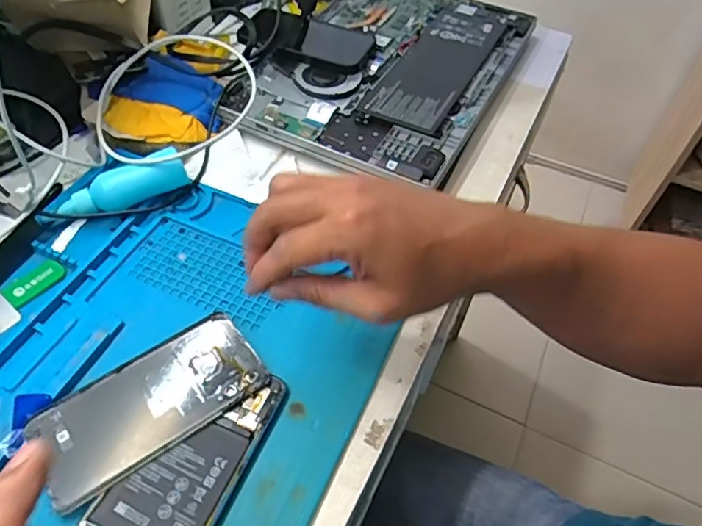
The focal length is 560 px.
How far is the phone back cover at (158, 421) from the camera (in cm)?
36.9
